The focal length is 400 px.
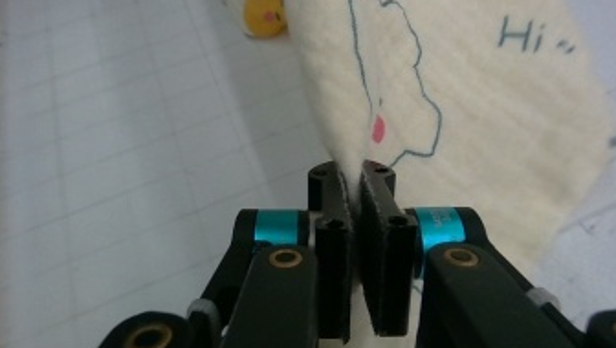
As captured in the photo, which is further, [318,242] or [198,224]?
[198,224]

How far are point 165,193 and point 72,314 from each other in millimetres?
50

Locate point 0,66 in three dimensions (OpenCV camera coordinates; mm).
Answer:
(-154, -54, 197)

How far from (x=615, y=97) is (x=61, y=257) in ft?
0.716

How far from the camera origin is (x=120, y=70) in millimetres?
188

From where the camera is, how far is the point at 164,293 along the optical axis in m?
0.131

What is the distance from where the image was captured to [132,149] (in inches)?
6.43

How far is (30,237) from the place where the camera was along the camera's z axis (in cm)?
14.6

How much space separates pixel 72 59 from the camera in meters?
0.195

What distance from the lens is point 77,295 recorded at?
0.435ft

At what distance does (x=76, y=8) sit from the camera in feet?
0.711

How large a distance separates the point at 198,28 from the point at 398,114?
0.114 metres

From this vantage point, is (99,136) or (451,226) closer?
(451,226)

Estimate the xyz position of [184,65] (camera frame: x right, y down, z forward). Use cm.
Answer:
(-5.8, -5.1, 18.7)

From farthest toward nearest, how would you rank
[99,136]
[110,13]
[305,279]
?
[110,13]
[99,136]
[305,279]

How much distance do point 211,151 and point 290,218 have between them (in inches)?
3.40

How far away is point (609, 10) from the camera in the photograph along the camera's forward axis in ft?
0.600

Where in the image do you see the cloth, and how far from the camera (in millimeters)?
(450, 77), 160 millimeters
